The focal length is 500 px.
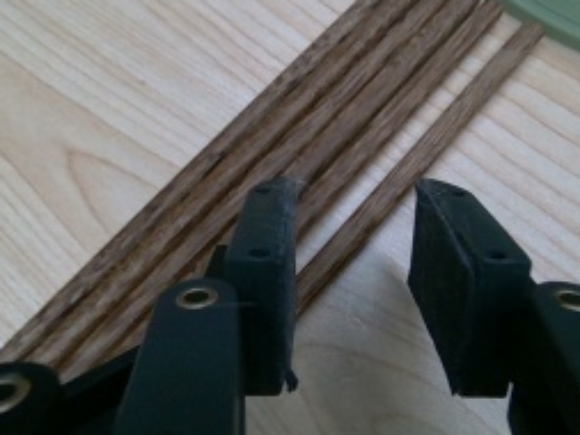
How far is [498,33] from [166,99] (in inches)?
4.00

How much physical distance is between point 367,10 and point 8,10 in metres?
0.109

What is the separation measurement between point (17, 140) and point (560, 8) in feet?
0.531

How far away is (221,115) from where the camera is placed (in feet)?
0.443

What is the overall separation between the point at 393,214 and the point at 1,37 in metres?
0.124

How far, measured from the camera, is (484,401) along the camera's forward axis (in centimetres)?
10.3

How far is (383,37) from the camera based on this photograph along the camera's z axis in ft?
0.468

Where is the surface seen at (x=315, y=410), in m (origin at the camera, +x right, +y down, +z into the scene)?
(0.005, 0.040, 0.103)

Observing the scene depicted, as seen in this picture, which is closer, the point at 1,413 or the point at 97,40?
the point at 1,413

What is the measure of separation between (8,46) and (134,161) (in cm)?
5.7

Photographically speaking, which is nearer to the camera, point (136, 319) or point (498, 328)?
point (498, 328)

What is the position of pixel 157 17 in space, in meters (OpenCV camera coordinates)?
(-0.040, -0.061, 0.151)

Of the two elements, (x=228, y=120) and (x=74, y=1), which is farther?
(x=74, y=1)

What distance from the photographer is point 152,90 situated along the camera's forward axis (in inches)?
5.46

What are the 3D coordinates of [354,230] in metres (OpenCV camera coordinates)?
(0.016, 0.003, 0.120)

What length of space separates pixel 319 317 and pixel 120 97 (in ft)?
0.266

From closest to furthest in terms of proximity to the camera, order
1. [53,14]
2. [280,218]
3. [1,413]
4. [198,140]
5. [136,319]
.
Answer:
[1,413]
[280,218]
[136,319]
[198,140]
[53,14]

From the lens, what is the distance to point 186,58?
0.472 feet

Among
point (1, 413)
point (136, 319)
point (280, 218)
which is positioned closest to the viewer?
point (1, 413)

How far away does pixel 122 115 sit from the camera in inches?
5.32

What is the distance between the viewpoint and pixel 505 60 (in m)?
0.143

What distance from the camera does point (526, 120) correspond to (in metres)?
0.134

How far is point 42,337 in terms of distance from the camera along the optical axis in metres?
0.107
